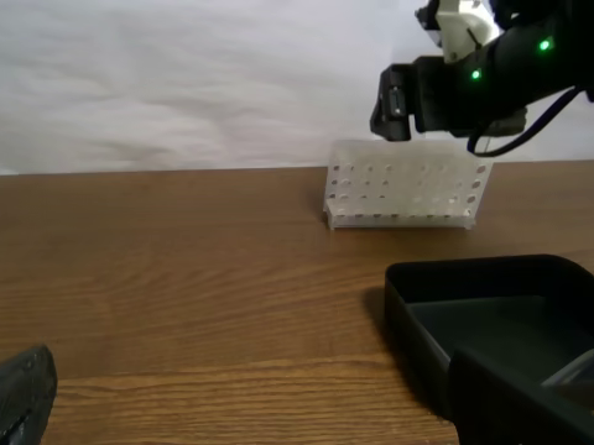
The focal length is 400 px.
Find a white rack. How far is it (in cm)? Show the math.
Position in the image: (408, 184)
Opposite edges: (327, 185), (485, 184)
Apparent size = √((485 − 327)² + (185 − 184)²) = 158 px
Physical size ≈ 18.8 cm
Distance = focal length × physical size / apparent size = 400 × 18.8 / 158 = 47.6 cm
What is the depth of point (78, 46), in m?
0.527
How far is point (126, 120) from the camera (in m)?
0.585
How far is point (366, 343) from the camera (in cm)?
32.9
